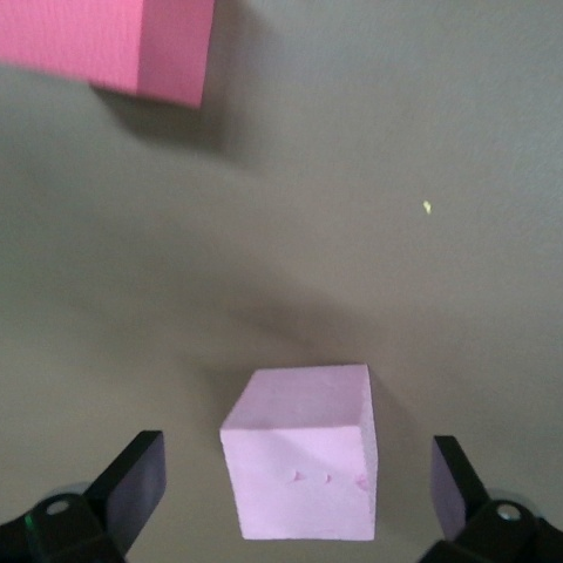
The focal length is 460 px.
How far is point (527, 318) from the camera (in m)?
0.223
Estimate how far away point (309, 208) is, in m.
0.221
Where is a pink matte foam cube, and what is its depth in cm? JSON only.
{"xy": [298, 433], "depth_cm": 17.6}
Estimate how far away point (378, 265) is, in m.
0.225
